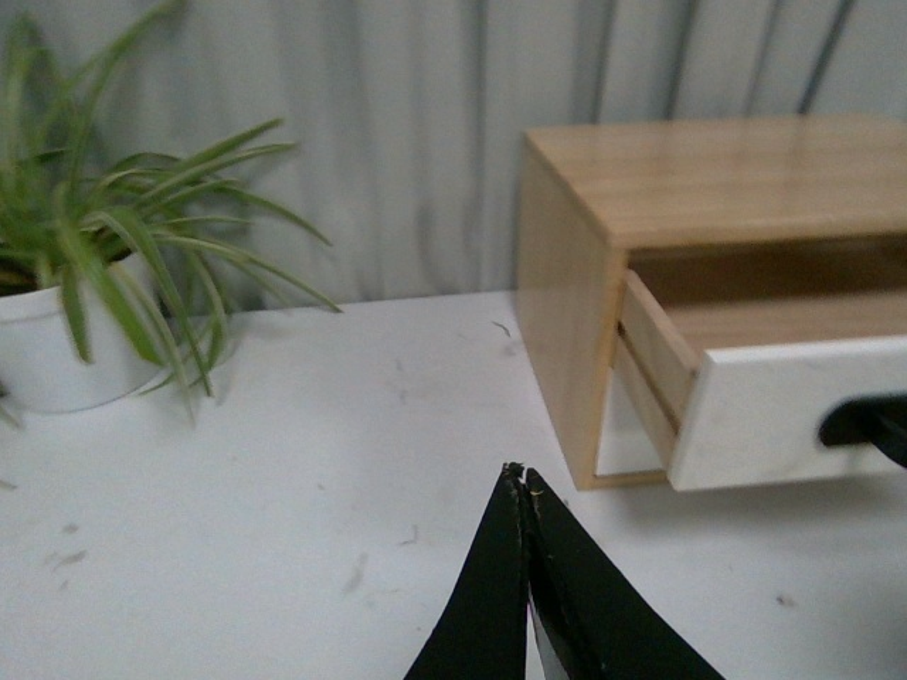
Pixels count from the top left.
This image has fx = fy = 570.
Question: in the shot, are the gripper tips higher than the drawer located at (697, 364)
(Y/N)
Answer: N.

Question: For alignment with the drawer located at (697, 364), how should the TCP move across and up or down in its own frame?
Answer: In the gripper's own frame, pointing the fingers straight at the drawer located at (697, 364) calls for a shift of 9.9 cm to the right and 6.1 cm down.

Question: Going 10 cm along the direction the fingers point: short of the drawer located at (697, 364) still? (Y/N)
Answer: Y

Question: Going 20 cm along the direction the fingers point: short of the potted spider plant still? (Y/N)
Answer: Y

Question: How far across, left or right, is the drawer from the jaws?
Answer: The horizontal offset in the image from the tool tip to the drawer is 9.9 cm to the right.

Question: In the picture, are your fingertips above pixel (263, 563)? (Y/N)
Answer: Y.

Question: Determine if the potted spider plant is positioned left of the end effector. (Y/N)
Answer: Y

